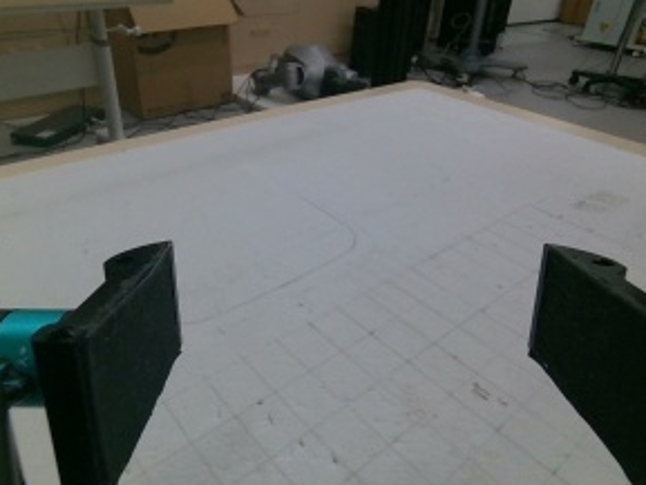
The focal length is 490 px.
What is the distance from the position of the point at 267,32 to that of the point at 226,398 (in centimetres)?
292.3

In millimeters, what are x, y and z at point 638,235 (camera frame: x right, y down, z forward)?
(218, -5, 341)

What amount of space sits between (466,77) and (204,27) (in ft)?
5.740

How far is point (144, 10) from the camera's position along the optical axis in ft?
6.588

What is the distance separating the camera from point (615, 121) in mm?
2663

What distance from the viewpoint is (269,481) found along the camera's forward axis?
16.8 centimetres

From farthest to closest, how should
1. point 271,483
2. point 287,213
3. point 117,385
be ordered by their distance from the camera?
1. point 287,213
2. point 271,483
3. point 117,385

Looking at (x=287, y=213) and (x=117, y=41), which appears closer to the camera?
(x=287, y=213)

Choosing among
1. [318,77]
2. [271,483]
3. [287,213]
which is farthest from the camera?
[318,77]

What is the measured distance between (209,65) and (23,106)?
33.75 inches

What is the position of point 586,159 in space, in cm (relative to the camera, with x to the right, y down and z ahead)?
(24.7, -7.8, 46.1)

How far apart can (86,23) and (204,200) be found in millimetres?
1948

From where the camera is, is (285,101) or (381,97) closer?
(381,97)

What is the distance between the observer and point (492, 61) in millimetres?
3355

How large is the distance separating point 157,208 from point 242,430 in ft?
0.623

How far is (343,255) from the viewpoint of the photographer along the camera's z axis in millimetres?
294

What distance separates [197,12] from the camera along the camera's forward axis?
7.110ft

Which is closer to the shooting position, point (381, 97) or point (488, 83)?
point (381, 97)

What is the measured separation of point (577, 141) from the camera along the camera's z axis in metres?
0.507

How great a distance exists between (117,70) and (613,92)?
2985mm

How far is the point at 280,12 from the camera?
2810mm

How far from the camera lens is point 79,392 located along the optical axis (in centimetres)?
6.3

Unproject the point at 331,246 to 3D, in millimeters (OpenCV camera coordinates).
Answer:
(5, 3, 301)
